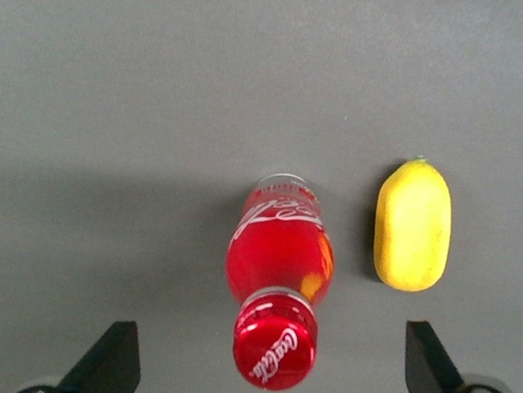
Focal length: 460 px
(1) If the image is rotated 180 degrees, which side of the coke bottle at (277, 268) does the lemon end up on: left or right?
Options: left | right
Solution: left
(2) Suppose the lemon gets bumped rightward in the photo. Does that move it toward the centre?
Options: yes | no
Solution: no
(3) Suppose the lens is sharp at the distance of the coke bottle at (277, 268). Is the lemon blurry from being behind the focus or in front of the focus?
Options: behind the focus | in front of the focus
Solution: behind the focus
